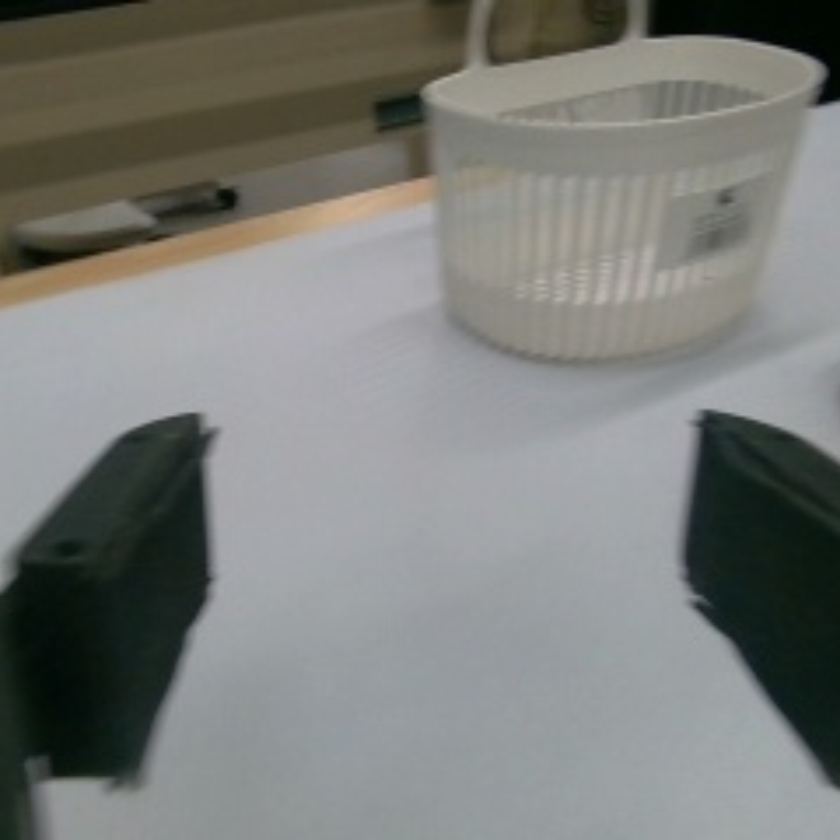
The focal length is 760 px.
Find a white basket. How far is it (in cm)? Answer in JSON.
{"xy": [610, 148], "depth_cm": 26.3}
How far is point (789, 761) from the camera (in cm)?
17.9
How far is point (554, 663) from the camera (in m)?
0.207
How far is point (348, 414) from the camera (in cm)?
30.8
